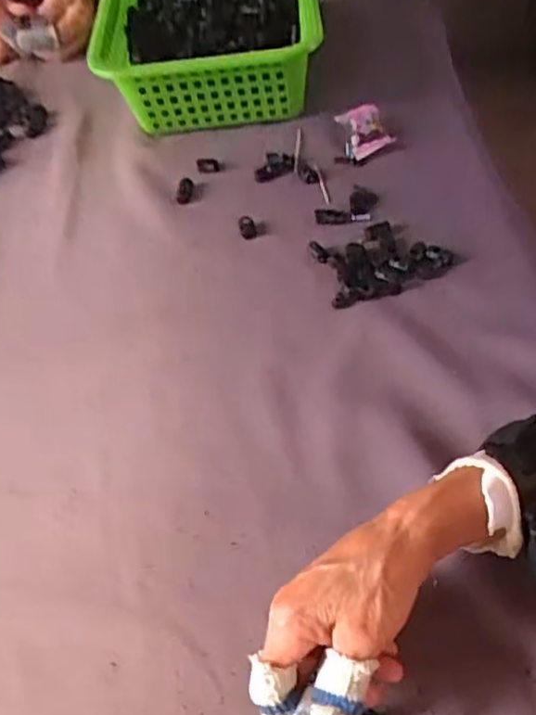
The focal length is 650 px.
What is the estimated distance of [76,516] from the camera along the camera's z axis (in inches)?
17.85

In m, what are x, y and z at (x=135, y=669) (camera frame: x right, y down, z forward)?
(-0.079, 0.184, 0.370)

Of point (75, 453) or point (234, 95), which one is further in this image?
point (234, 95)

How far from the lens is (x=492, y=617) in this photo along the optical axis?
1.135 feet

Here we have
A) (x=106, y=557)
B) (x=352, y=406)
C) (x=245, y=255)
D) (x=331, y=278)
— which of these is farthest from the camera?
(x=245, y=255)

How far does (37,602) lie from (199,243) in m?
0.358

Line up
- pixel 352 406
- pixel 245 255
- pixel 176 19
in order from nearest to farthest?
pixel 352 406 < pixel 245 255 < pixel 176 19

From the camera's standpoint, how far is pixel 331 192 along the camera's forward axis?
664mm

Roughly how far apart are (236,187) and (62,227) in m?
0.168

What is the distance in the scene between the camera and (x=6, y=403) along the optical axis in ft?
1.799

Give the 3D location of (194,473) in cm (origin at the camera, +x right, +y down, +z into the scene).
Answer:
(-5.1, 8.4, 46.3)

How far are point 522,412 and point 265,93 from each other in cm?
43.6

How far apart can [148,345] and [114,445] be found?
104 mm

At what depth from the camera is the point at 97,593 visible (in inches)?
16.05

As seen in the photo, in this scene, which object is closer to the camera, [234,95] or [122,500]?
[122,500]

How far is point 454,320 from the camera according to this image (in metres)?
0.509

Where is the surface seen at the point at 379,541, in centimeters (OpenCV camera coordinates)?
(5.4, 9.0, 30.4)

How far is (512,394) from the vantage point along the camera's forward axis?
0.455m

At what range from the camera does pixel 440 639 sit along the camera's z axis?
34.6 cm

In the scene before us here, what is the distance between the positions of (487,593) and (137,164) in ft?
1.765

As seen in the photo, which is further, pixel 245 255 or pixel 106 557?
pixel 245 255

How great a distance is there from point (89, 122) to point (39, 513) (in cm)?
48.6

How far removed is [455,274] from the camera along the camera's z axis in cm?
54.9
